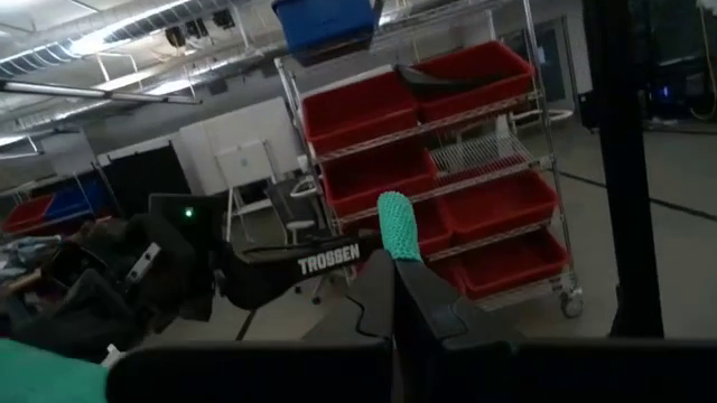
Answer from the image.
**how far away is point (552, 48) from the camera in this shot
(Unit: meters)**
5.358 m

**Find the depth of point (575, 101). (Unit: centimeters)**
549.4 cm

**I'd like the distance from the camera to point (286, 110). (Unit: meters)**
4.847 m

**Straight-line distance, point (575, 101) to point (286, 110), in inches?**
170.7 in

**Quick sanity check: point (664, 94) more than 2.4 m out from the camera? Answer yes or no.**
yes

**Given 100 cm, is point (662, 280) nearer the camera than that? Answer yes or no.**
no

